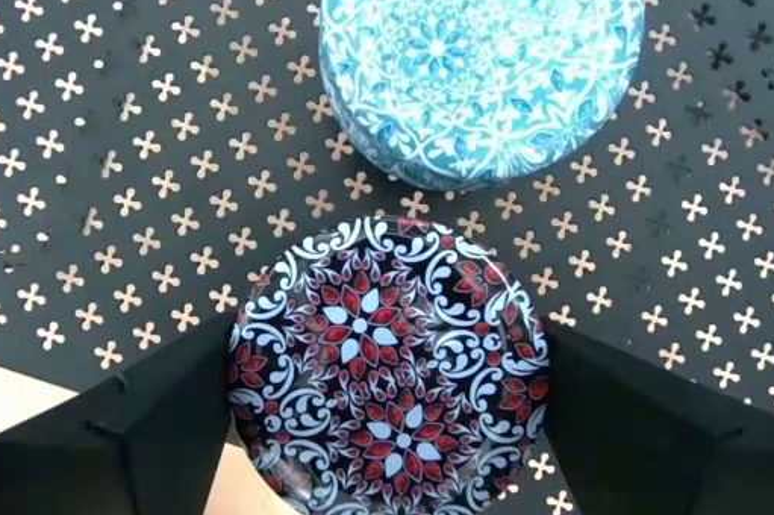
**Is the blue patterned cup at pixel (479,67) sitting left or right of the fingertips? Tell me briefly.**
Right, that's it.

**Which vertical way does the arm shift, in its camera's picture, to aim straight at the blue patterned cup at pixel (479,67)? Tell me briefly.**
Looks like up.

